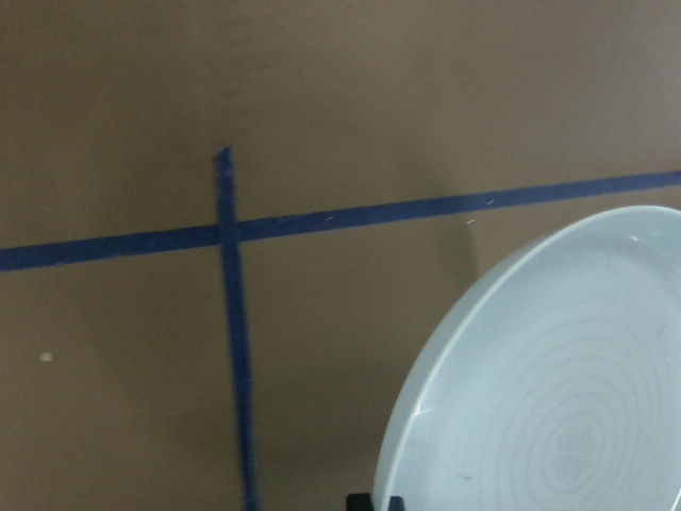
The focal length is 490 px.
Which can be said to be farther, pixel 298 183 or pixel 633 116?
pixel 633 116

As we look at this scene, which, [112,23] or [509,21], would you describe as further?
[509,21]

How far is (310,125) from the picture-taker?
0.803ft

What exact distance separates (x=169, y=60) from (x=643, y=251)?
216 millimetres

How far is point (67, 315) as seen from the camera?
218 millimetres

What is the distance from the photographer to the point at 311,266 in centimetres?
25.1

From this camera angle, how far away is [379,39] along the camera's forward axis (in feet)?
0.83

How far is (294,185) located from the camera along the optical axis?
24.5 centimetres

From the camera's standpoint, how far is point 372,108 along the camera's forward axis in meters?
0.26

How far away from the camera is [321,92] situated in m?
0.24

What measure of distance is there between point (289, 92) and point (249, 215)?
0.06m

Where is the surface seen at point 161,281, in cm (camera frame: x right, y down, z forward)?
(-8.3, 1.1, 22.9)

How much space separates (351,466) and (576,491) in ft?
0.37

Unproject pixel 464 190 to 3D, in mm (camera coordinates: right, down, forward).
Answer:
(69, -38, 276)

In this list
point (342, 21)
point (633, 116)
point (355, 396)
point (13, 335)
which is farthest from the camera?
point (633, 116)

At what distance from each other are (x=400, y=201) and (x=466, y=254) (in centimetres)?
5.1

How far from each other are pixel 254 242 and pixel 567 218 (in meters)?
0.19

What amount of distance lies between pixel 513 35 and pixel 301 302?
190 mm

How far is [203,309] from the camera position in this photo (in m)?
0.24

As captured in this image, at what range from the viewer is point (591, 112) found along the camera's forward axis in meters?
0.30

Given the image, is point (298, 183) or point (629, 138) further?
point (629, 138)

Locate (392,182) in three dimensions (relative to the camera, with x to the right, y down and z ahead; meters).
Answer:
(0.027, -0.040, 0.261)

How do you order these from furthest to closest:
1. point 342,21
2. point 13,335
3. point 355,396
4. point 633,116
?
1. point 633,116
2. point 355,396
3. point 342,21
4. point 13,335
